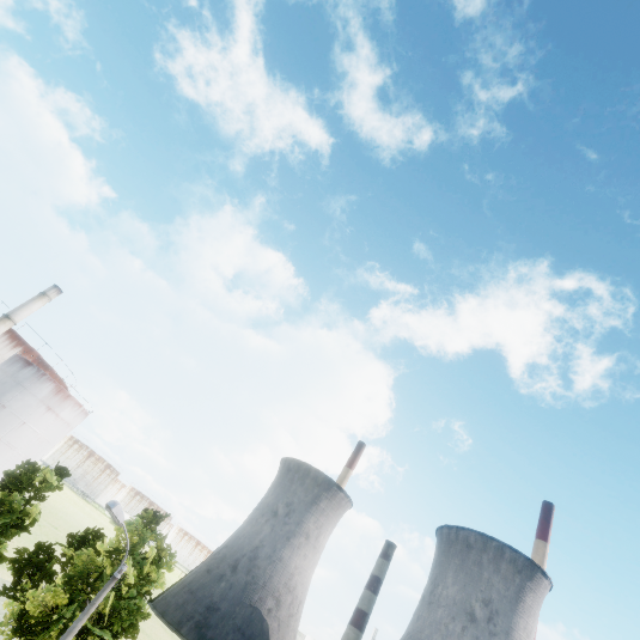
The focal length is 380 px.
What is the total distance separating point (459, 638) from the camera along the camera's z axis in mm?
66610

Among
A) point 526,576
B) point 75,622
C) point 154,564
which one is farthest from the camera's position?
point 526,576

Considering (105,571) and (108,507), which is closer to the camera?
(108,507)

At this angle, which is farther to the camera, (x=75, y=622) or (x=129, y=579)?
(x=129, y=579)

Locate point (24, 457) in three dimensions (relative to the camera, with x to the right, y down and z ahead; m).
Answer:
(-37.92, 17.91, 51.93)

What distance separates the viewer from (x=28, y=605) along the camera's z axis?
1563 cm

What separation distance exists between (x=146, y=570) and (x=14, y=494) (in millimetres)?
13371

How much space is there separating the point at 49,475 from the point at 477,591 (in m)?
78.2

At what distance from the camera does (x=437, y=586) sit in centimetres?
7622

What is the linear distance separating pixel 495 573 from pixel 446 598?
35.4 feet

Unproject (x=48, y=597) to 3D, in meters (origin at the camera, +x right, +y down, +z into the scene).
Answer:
(-10.86, 11.25, 16.09)

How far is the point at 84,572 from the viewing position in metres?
17.5

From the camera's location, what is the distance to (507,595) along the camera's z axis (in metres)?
70.5

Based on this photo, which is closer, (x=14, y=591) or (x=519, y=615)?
(x=14, y=591)

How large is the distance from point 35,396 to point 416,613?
7909 centimetres

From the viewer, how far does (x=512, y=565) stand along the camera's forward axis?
7302 centimetres

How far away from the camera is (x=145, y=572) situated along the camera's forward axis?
18.2m

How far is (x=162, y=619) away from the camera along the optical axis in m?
80.2

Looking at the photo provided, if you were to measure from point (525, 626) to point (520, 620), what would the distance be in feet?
5.10

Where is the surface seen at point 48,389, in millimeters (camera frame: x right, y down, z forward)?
(-35780, 9320, 53252)

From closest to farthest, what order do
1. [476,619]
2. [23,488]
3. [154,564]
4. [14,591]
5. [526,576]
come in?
[154,564] < [14,591] < [23,488] < [476,619] < [526,576]

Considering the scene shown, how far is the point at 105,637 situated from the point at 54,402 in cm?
4605

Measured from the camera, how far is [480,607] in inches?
2735
